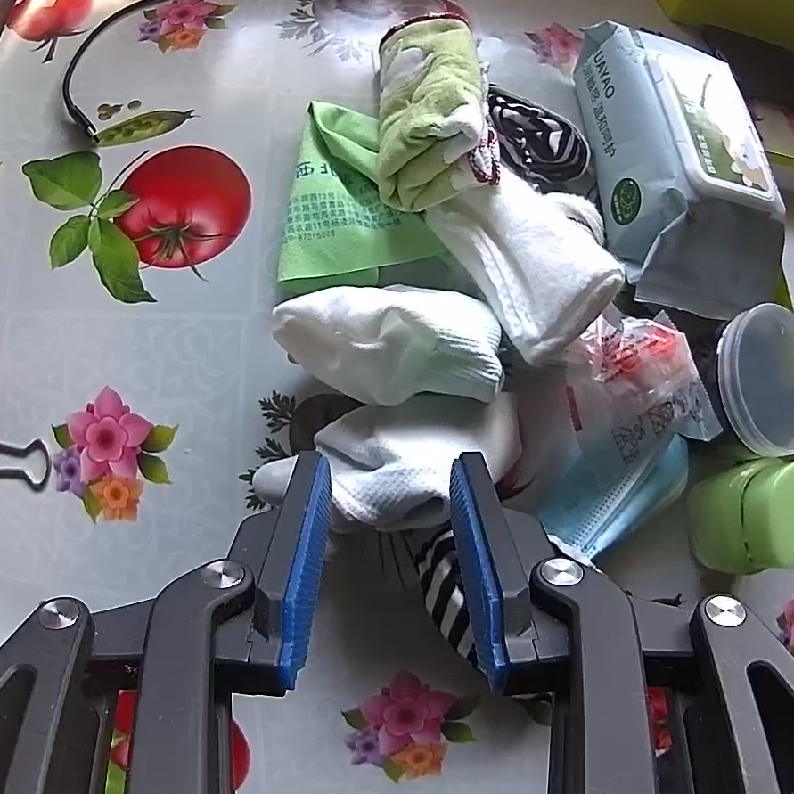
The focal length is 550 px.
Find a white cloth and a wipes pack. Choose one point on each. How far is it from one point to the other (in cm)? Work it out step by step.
White cloth: pixel (380, 345), depth ≈ 18.0 cm
Wipes pack: pixel (692, 208), depth ≈ 22.1 cm
Offset in the image plane ≈ 15.6 cm
Depth offset = 22.1 - 18.0 = 4.1 cm
Straight-line distance = √(offset in the image plane² + depth offset²) = √(15.6² + 4.1²) = 16.1 cm
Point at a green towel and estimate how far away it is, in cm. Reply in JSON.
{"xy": [430, 71], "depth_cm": 22.6}
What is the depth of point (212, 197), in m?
0.252
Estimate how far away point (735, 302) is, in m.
0.246
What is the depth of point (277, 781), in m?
0.178
